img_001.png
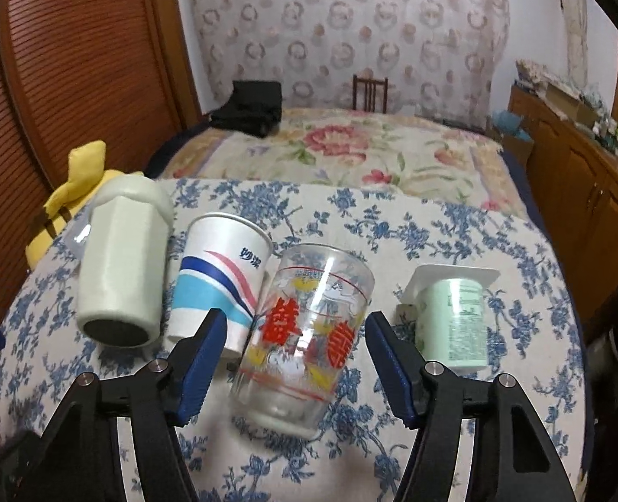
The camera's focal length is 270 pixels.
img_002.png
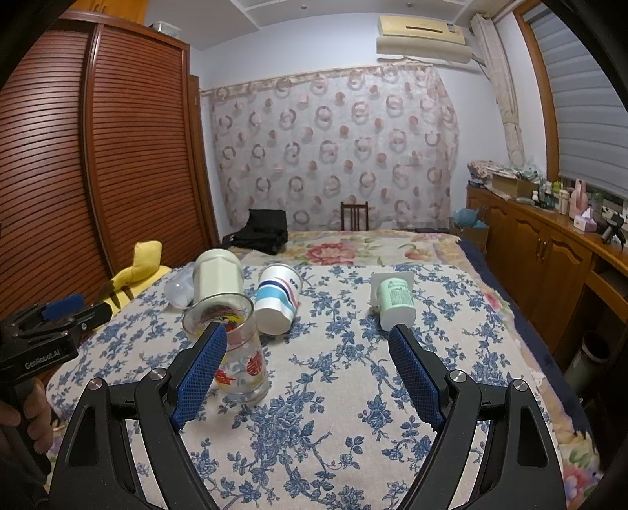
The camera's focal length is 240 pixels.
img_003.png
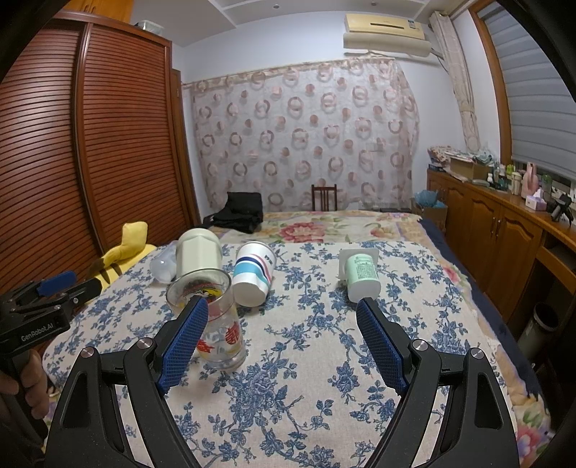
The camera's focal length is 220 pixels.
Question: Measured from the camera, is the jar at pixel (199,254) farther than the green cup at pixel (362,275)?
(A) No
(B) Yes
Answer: B

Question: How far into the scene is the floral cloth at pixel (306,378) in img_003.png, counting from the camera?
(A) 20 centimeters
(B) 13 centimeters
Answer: A

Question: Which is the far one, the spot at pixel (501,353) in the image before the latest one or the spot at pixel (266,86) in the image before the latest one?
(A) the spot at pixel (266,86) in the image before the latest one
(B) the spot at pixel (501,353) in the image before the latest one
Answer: A

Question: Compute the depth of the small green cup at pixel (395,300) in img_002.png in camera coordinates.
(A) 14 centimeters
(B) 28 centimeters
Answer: B

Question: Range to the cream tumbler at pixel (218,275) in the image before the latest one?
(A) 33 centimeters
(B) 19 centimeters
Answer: A

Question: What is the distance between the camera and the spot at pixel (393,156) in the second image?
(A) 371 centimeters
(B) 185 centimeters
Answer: B

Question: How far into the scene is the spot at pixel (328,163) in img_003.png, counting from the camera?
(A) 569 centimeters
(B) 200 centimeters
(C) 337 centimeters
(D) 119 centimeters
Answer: B

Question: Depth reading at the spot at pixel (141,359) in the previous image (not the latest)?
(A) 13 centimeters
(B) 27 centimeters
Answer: B

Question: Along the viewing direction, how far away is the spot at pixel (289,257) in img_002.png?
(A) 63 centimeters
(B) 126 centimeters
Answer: B

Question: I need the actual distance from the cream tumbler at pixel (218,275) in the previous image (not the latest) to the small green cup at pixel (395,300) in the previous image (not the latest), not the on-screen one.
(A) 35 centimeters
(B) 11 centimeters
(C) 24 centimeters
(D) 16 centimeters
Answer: C

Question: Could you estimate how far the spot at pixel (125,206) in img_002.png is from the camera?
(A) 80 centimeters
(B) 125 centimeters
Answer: A

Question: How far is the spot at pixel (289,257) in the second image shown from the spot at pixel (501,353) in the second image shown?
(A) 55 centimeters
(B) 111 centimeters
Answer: B

